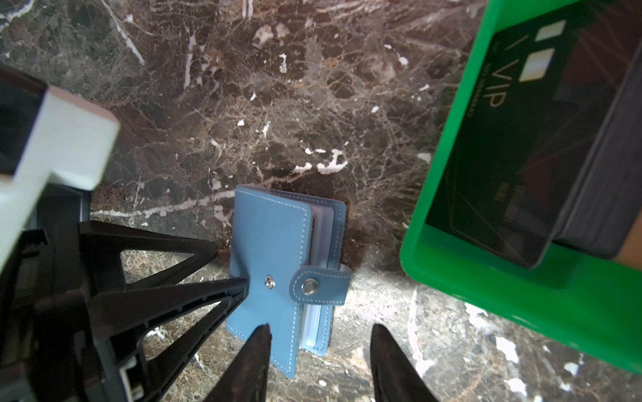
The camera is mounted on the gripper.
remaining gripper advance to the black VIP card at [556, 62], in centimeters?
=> 4.3 cm ahead.
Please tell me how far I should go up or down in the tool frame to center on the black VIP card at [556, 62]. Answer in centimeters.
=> Shift 9.6 cm up.
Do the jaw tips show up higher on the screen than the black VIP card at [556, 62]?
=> No.
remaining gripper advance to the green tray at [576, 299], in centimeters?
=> 1.7 cm ahead.
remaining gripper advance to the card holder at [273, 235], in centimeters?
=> 5.6 cm ahead.
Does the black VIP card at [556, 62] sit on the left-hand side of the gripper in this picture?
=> No.
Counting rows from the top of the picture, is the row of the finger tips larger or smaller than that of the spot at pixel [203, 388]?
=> The row number is smaller for the finger tips.
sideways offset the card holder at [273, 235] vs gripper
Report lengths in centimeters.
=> 2.7 cm to the left, approximately.
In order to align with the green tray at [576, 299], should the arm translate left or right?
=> For the green tray at [576, 299], it's right.
